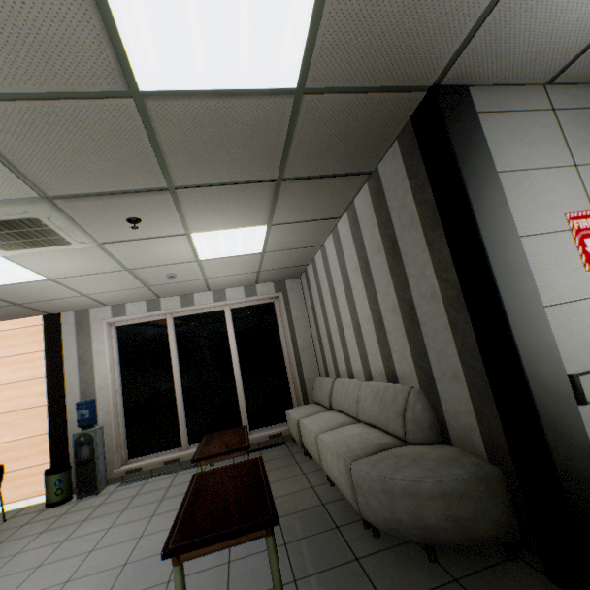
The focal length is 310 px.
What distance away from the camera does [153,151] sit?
232 cm

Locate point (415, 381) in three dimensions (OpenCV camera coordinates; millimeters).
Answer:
(1185, 855, 3057)

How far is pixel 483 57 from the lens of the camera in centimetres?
209

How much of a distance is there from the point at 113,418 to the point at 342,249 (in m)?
5.22

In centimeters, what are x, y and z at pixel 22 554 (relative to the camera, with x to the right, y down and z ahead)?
(-315, 300, 351)

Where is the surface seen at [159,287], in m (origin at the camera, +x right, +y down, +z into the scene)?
(-2.49, -0.13, 5.66)

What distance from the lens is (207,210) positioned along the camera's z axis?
3299 millimetres

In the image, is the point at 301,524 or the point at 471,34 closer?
the point at 471,34

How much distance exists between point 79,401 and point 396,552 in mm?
5887

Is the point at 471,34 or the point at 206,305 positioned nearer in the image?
the point at 471,34

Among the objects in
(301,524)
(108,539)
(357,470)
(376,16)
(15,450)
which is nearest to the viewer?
(376,16)

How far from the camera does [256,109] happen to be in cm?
212

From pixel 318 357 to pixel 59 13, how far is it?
593 centimetres

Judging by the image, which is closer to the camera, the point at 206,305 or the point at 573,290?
the point at 573,290

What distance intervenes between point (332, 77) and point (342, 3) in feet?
1.38

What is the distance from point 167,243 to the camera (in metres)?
3.89

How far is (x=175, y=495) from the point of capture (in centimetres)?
443

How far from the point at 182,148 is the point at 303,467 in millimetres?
4385

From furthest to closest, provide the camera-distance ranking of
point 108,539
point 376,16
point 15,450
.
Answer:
point 15,450 > point 108,539 > point 376,16

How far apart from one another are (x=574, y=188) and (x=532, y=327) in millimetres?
1191

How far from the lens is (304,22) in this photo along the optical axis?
1639 millimetres

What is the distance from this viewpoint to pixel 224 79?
6.10 feet

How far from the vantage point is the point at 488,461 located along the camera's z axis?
7.46ft
